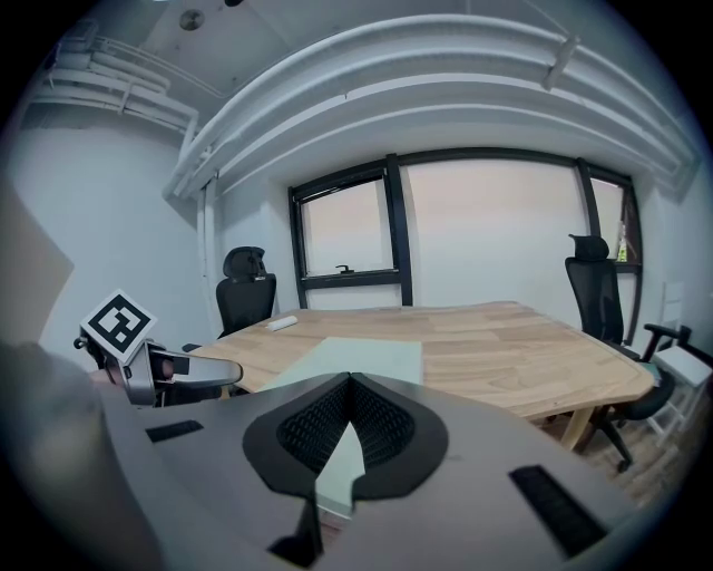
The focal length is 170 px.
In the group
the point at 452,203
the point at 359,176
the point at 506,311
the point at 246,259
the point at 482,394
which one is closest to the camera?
the point at 482,394

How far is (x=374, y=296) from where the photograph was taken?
120.7 cm

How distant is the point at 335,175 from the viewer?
1.15 meters

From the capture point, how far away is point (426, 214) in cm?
103.6

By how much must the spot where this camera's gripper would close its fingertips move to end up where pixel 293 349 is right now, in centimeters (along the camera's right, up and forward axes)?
(-18.9, -13.9, 38.3)

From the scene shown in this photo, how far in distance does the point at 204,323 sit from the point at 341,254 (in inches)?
60.79

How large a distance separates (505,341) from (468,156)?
3.952ft

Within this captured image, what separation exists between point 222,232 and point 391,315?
1.68m

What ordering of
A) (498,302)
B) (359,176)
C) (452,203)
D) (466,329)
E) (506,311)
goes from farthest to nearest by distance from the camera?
(359,176)
(452,203)
(498,302)
(506,311)
(466,329)

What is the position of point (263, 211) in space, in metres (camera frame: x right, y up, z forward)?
(-0.696, 0.570, 1.103)

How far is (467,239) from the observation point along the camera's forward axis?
0.97 meters

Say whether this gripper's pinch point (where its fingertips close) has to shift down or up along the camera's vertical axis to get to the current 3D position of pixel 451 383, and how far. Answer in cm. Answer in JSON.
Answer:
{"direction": "down", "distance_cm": 12.5}

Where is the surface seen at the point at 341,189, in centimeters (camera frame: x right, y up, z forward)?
(-11.6, 74.5, 116.5)

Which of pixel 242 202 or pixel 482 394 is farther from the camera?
pixel 242 202

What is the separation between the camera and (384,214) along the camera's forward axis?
1.12 meters

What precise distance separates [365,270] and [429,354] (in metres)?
0.90

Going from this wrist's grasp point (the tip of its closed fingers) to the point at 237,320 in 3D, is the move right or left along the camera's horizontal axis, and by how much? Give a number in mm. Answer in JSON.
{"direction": "left", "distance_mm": 629}

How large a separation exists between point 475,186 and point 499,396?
4.045 ft

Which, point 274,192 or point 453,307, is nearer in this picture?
point 453,307

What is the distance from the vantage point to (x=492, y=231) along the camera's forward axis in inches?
35.54

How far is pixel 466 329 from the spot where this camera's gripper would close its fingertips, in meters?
0.52

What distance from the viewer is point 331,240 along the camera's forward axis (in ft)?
4.21

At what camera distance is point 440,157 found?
0.91 meters

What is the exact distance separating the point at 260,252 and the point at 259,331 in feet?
1.62

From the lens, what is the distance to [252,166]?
43.10 inches

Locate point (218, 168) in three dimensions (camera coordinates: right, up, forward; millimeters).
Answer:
(-1074, 926, 932)
